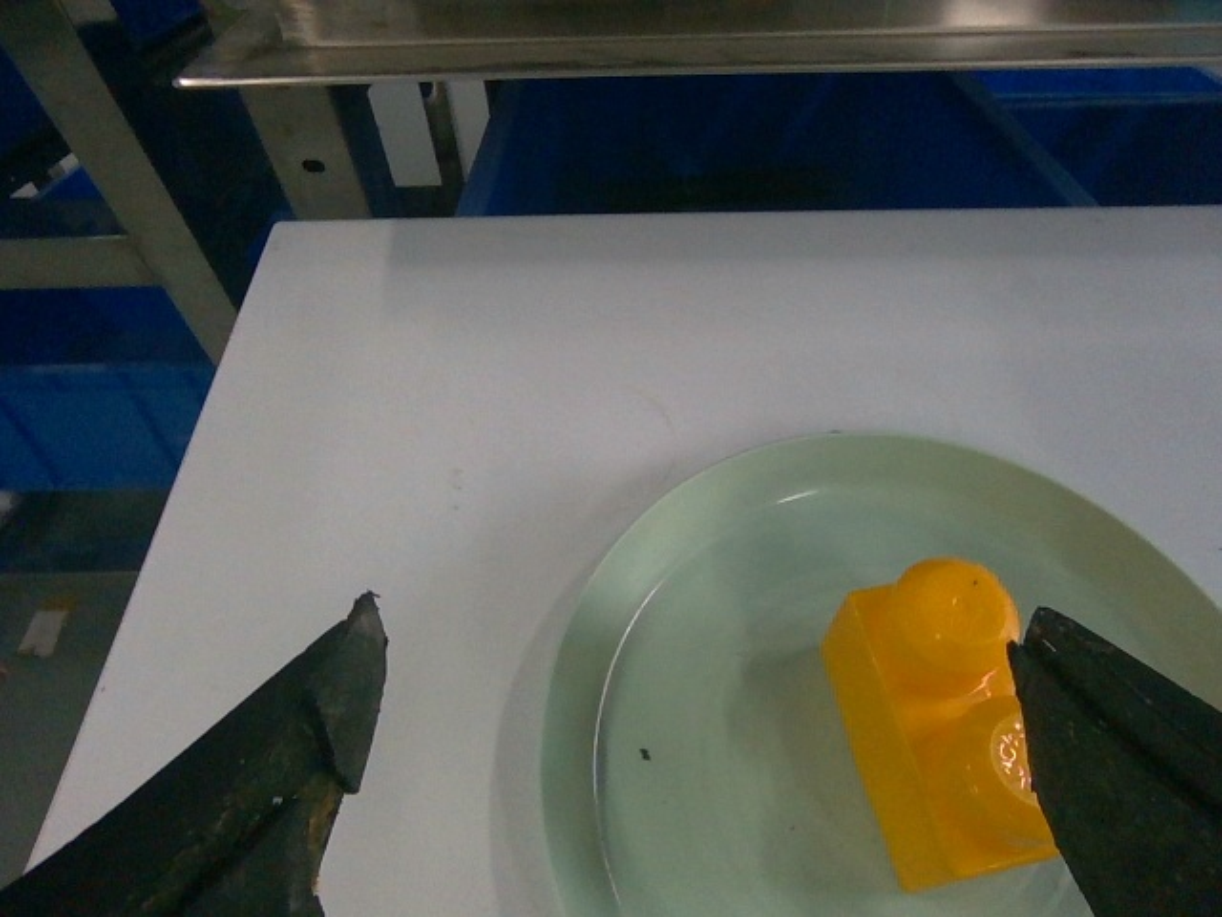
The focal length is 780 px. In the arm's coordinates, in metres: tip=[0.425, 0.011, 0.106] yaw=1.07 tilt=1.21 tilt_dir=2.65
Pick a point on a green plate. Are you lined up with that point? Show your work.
Green plate: at (701, 788)
Where the gripper would land if lowered vertically: (686, 865)
Error right in the image ≈ 0.004 m
Error up in the image ≈ 0.017 m
Image right, in the arm's axes = (cos(yaw), sin(yaw)) = (cos(1.07), sin(1.07)) = (0.480, 0.877)
Image up, in the arm's axes = (-sin(yaw), cos(yaw)) = (-0.877, 0.480)
Move = error right × image right + error up × image up = 0.004 × (0.480, 0.877) + 0.017 × (-0.877, 0.480) = (-0.013, 0.012) m
Goal = tip + move = (0.425, 0.011) + (-0.013, 0.012) = (0.412, 0.023) m
Length of the move = √((-0.013)² + 0.012²) = 0.018 m
Lined up (within 0.02 m)? 0.018 < 0.02, so yes
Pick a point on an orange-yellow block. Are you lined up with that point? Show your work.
Orange-yellow block: at (913, 648)
Where the gripper would land if lowered vertically: (686, 865)
Error right in the image ≈ 0.047 m
Error up in the image ≈ 0.028 m
Image right, in the arm's axes = (cos(yaw), sin(yaw)) = (cos(1.07), sin(1.07)) = (0.480, 0.877)
Image up, in the arm's axes = (-sin(yaw), cos(yaw)) = (-0.877, 0.480)
Move = error right × image right + error up × image up = 0.047 × (0.480, 0.877) + 0.028 × (-0.877, 0.480) = (-0.002, 0.055) m
Goal = tip + move = (0.425, 0.011) + (-0.002, 0.055) = (0.423, 0.066) m
Length of the move = √((-0.002)² + 0.055²) = 0.055 m
Lined up (within 0.02 m)? 0.055 ≥ 0.02, so no
